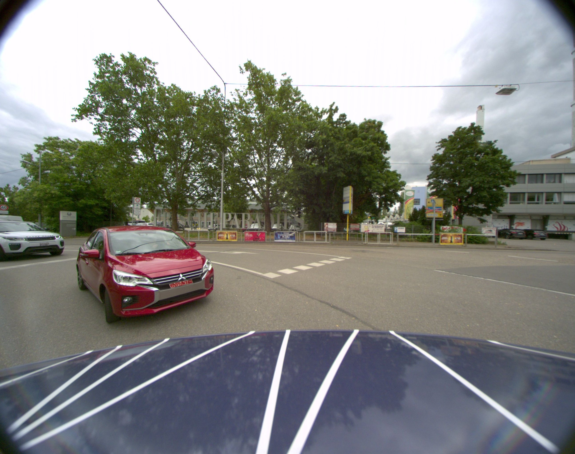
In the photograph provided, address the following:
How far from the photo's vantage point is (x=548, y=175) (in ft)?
117

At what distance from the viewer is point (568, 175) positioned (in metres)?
33.4

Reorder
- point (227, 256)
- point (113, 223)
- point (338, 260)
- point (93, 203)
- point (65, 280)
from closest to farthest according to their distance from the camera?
point (65, 280)
point (338, 260)
point (227, 256)
point (93, 203)
point (113, 223)

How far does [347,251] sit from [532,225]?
47992 mm

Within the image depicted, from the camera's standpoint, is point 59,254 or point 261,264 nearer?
point 261,264

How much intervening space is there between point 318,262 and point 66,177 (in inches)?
1290

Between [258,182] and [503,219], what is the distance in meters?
46.9

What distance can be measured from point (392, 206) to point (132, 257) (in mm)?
21957

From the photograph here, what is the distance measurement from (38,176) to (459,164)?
4755cm

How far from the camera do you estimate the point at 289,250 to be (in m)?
12.1

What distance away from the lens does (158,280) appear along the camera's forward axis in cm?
316

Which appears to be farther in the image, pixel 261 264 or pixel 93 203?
pixel 93 203

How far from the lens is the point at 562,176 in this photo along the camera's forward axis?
110ft

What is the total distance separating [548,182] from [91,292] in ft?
194

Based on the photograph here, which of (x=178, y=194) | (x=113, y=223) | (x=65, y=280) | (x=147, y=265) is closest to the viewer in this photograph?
(x=147, y=265)

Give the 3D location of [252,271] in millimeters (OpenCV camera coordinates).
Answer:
(-1227, 1421, 6853)

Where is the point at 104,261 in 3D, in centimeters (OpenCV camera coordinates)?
(-308, 54, 337)

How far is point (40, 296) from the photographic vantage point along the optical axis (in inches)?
183

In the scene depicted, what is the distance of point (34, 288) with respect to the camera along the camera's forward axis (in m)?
5.16

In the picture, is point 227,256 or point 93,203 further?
point 93,203

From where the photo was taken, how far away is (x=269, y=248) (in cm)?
1339

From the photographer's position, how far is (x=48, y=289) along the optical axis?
5.08 meters

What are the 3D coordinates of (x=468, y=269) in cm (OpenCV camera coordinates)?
(661, 149, 743)
